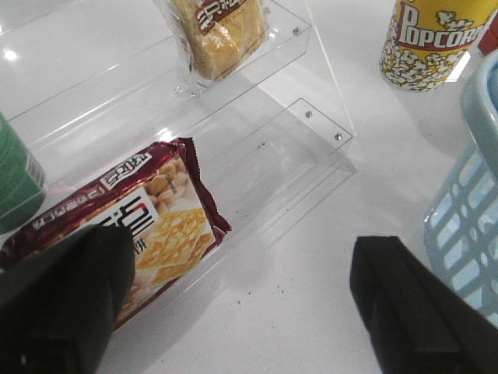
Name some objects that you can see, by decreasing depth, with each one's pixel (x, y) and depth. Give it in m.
clear acrylic shelf: [265, 164], 0.431 m
popcorn container: [426, 40], 0.428 m
packaged bread: [216, 36], 0.317 m
popcorn container: [461, 239], 0.307 m
packaged bread: [158, 193], 0.280 m
green can: [22, 178], 0.258 m

